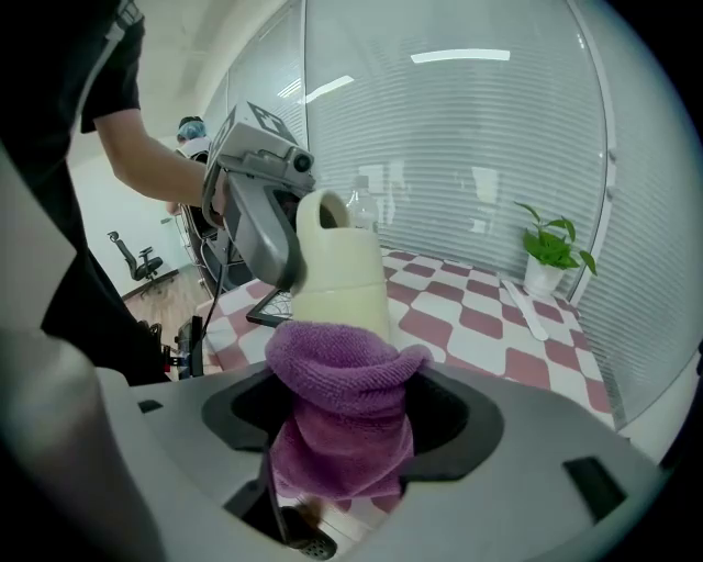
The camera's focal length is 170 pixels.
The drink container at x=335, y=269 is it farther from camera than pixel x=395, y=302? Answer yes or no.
no
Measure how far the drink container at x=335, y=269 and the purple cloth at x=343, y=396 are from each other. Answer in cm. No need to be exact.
The distance is about 5 cm.
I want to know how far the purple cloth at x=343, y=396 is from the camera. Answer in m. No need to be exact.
Estimated at 0.06 m.
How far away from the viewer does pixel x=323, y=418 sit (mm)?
Its depth is about 62 mm.
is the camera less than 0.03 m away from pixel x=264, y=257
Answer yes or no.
no
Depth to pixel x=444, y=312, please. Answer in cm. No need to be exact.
Around 29 cm.
